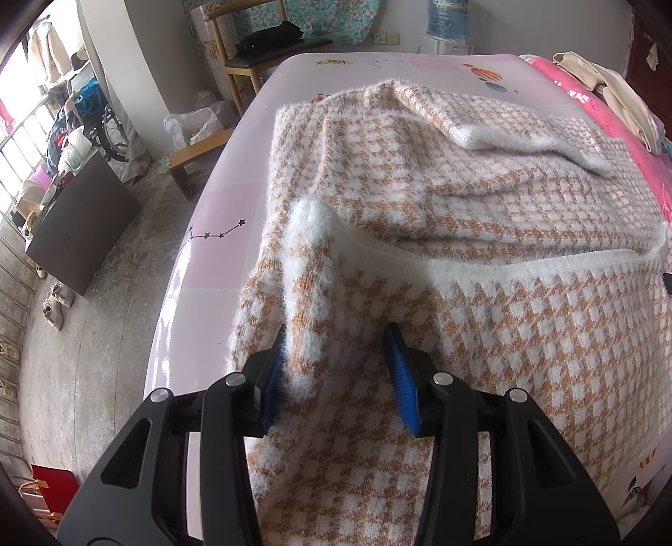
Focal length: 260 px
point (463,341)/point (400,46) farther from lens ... point (400,46)
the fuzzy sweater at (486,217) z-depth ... 0.124 m
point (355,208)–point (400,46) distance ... 1.788 m
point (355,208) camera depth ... 0.133 m
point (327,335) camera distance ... 0.093 m
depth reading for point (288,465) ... 0.082 m
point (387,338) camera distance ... 0.107 m
